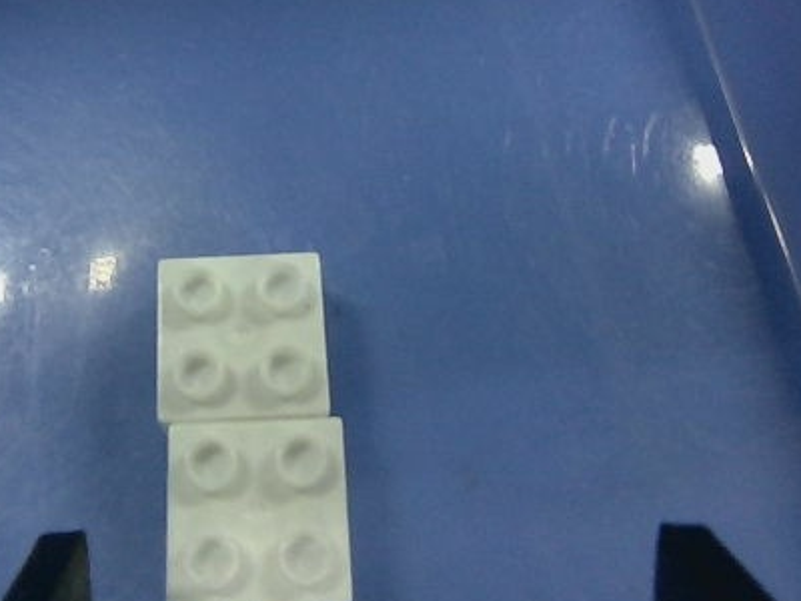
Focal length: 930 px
claw alignment to the block at (257, 499) (centimeters)	1.9 left, then 0.7 up
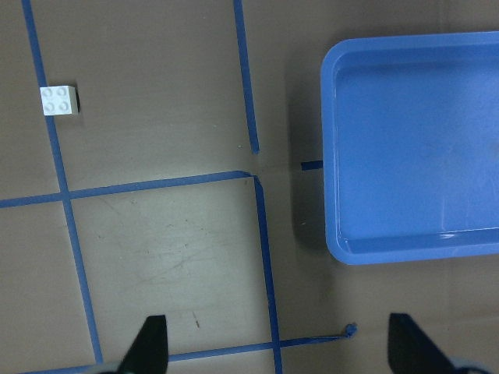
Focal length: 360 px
claw alignment to the block (centimeters)	23.4 left, then 12.7 up
